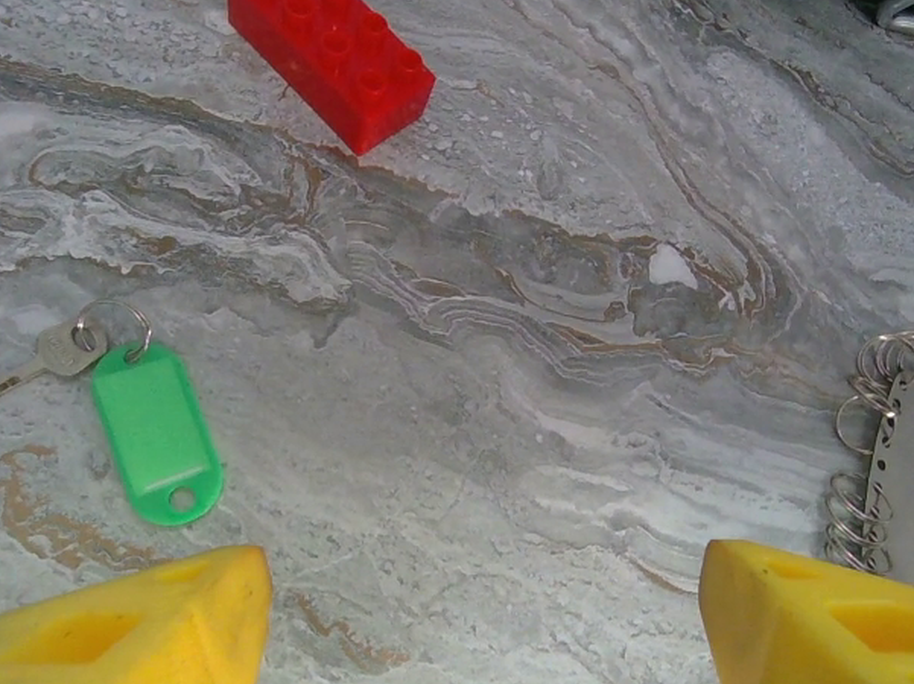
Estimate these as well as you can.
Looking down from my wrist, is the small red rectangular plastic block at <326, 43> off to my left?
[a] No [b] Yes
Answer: [b]
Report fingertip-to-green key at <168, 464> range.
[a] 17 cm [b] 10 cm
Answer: [b]
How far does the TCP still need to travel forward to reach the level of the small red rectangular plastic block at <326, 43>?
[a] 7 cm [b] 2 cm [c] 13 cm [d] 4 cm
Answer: [c]
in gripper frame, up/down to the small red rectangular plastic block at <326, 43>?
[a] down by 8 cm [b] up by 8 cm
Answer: [b]
